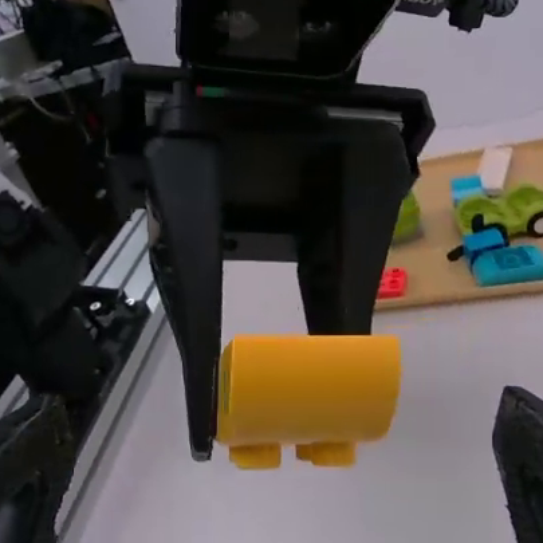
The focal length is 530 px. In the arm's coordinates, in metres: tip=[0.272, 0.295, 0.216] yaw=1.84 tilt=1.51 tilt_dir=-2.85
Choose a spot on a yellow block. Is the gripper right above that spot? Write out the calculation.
Yellow block: at (309, 389)
Spot straight below the gripper: (283, 420)
Error right in the image: about 0.007 m
Error up in the image: about 0.000 m
Image right, in the arm's axes = (cos(yaw), sin(yaw)) = (cos(1.84), sin(1.84)) = (-0.266, 0.964)
Image up, in the arm's axes = (-sin(yaw), cos(yaw)) = (-0.964, -0.266)
Move = error right * image right + error up * image up = 0.007 * (-0.266, 0.964) + 0.000 * (-0.964, -0.266) = (-0.002, 0.007) m
Target = tip + move = (0.272, 0.295) + (-0.002, 0.007) = (0.270, 0.302) m
Length of the move = sqrt((-0.002)^2 + 0.007^2) = 0.007 m
Lined up (within 0.02 m)? 0.007 < 0.02, so yes
